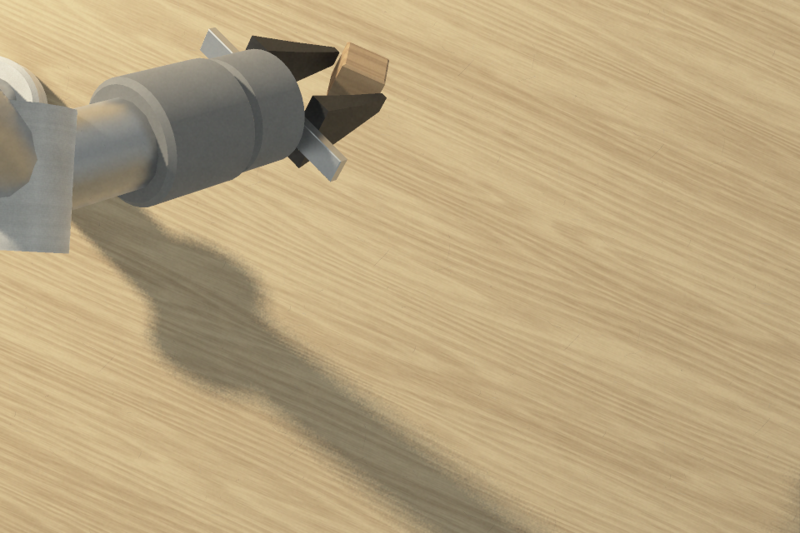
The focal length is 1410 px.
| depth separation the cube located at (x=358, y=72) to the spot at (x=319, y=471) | 34.1 cm |
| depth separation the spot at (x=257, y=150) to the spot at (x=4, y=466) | 41.7 cm |
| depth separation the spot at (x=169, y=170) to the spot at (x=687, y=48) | 46.4 cm |
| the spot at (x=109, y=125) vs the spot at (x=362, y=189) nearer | the spot at (x=109, y=125) |
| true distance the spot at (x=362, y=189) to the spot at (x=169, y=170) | 47.1 cm |
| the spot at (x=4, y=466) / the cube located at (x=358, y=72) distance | 52.4 cm |
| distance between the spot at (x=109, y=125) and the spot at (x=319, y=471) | 53.9 cm |
